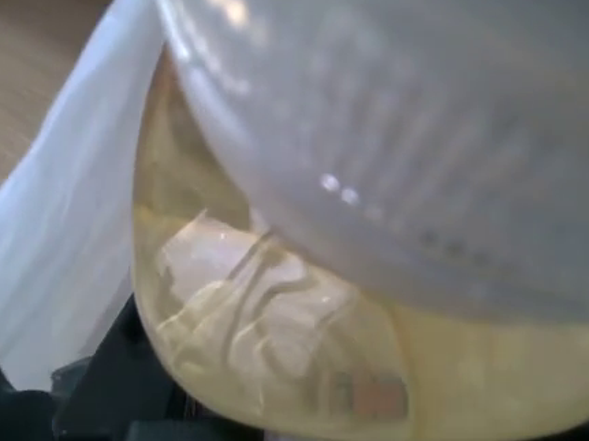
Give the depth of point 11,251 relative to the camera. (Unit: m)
0.280 m

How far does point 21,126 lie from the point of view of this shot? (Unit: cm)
34.0 cm

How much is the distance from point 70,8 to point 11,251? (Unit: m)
0.248 m

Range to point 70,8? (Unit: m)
0.406 m

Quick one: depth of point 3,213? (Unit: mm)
297 mm

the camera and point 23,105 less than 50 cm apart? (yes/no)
yes

